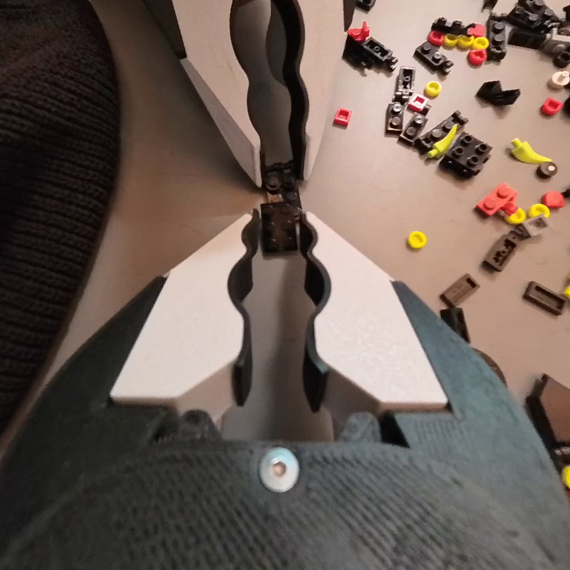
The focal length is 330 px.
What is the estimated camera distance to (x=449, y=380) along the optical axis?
7.1 centimetres

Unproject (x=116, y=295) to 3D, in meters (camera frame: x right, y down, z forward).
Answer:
(-0.083, 0.004, 0.160)

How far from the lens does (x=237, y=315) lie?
83 mm

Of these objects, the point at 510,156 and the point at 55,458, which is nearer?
the point at 55,458

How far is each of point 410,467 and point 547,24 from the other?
233 millimetres

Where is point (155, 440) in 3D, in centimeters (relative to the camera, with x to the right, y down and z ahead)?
(-2.3, 2.7, 6.2)

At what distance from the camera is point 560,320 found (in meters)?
0.149

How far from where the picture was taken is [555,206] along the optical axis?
152 mm

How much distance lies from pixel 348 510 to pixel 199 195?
5.85 inches

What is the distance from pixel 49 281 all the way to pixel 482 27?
0.256 meters

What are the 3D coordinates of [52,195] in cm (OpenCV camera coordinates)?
(-10.5, -4.1, 14.1)

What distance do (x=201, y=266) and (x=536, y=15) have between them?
0.224 m

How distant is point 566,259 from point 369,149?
0.341ft

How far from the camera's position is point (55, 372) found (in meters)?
0.157

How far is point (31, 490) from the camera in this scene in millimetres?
55

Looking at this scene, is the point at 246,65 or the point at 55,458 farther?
the point at 246,65

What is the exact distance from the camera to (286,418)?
0.150 metres

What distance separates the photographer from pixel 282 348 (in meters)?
0.154

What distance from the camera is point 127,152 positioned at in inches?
6.67

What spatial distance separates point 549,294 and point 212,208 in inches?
6.36
